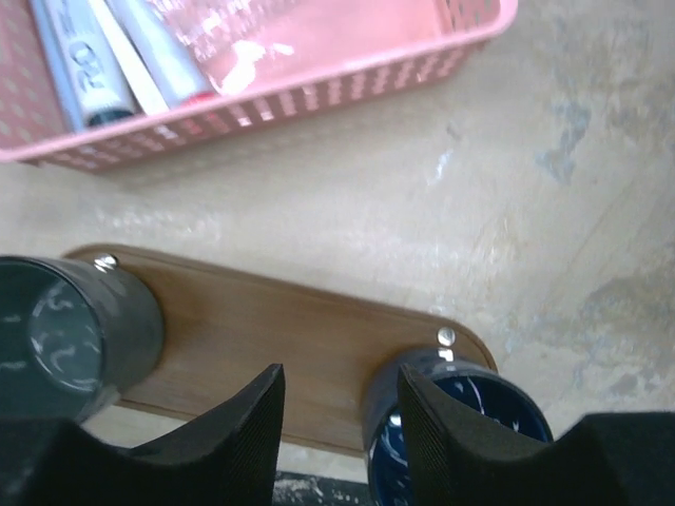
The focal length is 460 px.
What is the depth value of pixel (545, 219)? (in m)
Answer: approx. 0.324 m
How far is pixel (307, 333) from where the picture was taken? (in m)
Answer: approx. 0.296 m
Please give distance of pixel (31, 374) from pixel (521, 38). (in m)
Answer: approx. 0.386 m
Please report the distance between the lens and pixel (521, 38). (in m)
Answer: approx. 0.325 m
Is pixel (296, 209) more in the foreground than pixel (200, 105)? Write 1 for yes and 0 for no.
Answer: 0
